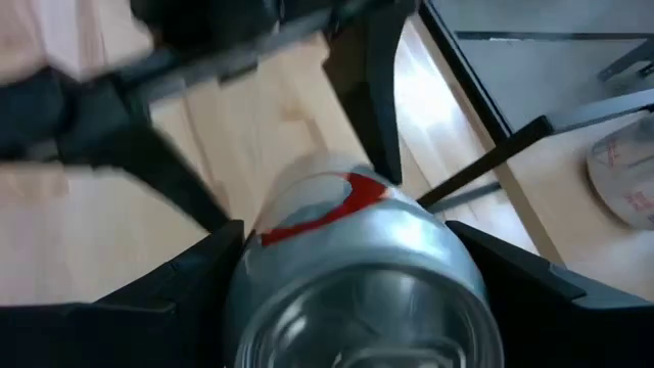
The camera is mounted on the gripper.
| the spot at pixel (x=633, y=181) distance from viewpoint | 0.188 m |
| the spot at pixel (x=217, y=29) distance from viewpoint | 0.117 m |
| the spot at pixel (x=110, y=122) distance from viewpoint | 0.106 m |
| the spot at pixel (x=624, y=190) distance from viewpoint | 0.192 m |
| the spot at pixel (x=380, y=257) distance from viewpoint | 0.066 m |
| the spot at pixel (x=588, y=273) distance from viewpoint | 0.188 m |
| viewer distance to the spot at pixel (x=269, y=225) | 0.083 m |
